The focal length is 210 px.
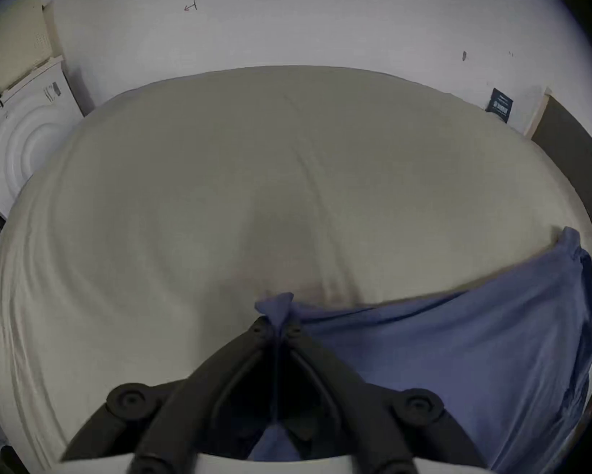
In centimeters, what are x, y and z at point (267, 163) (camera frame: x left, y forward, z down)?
(2.7, 18.9, -7.1)

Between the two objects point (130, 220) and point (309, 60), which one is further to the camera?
point (309, 60)

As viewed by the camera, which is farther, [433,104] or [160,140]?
[433,104]

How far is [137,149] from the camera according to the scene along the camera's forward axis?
0.717 feet

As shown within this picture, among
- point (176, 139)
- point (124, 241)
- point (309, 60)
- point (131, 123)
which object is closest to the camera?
point (124, 241)

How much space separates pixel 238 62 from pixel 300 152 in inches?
24.80

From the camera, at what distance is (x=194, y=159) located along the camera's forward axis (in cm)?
19.6

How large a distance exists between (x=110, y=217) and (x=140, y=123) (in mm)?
254

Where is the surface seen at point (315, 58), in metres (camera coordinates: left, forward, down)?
(-0.079, 0.511, -0.589)

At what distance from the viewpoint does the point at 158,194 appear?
168mm

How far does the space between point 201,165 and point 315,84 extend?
322 millimetres

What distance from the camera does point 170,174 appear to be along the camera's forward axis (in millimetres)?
183

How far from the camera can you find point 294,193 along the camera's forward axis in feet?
0.555

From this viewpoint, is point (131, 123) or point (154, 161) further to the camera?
point (131, 123)

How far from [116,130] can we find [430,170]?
1.809ft

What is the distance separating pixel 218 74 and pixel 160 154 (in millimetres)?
457

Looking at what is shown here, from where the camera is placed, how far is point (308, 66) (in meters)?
0.496

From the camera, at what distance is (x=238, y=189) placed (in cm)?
17.1

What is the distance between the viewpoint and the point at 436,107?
1.139 ft

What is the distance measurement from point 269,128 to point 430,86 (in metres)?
0.763

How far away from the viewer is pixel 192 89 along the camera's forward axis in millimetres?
367

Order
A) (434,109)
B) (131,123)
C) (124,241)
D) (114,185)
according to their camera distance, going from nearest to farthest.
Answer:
(124,241) → (114,185) → (131,123) → (434,109)

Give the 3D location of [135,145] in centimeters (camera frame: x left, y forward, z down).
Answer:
(24.3, 22.6, -14.1)
